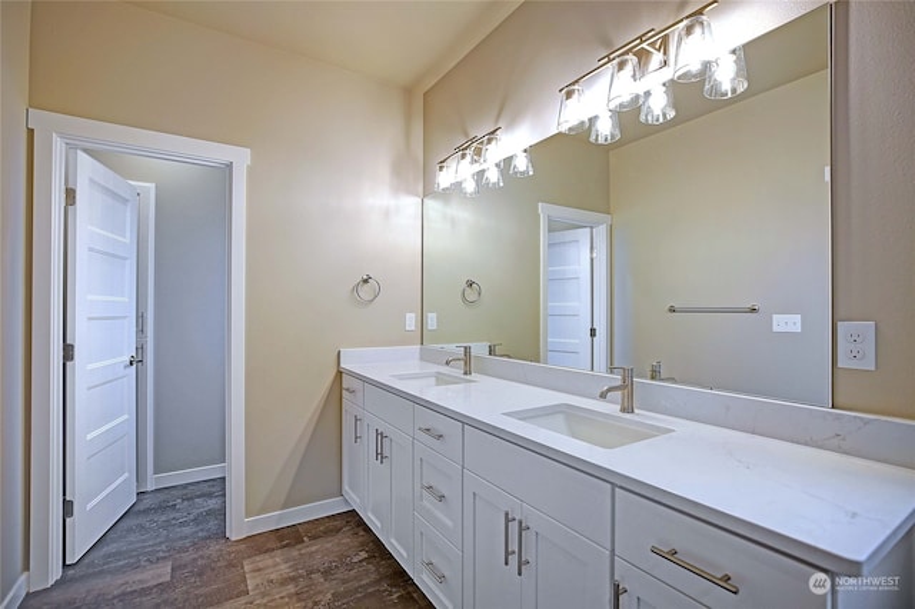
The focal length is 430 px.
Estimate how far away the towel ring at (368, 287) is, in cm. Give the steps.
Edge pixels: (356, 300), (377, 279)
True span ~ 18.4 cm
Apparent span = sqrt((377 - 356)**2 + (300 - 279)**2) = 30 px
Distance = focal length * true span / apparent span = 430 * 18.4 / 30 = 263.7 cm
